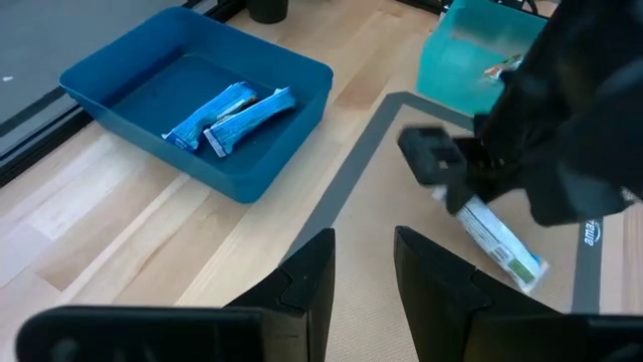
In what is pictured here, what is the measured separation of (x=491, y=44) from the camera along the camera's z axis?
0.533m

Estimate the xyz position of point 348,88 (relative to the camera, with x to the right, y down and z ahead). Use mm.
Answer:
(34, -137, 468)

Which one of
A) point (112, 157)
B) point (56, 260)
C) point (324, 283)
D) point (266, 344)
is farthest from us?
point (112, 157)

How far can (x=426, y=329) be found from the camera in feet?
0.255

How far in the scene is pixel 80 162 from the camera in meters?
0.370

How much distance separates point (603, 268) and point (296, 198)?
335 mm

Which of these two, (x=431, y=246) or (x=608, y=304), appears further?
(x=608, y=304)

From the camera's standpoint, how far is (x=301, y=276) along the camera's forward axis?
0.070 metres

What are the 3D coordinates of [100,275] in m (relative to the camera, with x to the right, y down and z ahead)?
(-0.212, 0.086, 0.305)

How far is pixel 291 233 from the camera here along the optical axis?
13.42 inches

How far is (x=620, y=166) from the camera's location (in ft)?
0.526

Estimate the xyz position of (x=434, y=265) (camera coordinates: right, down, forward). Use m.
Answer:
(0.025, 0.019, 0.075)

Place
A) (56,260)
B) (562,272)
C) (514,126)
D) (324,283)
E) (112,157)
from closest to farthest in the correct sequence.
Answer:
(324,283) → (514,126) → (56,260) → (562,272) → (112,157)

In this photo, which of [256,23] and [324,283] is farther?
[256,23]

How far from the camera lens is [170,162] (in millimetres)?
367

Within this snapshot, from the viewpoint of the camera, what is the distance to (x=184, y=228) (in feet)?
1.103

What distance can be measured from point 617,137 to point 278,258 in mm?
271

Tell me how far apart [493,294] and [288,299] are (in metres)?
0.039

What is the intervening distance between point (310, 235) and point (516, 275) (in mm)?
213

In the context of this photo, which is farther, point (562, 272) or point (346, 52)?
point (346, 52)

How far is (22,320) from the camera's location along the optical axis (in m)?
0.280

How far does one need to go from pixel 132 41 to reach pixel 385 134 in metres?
0.338
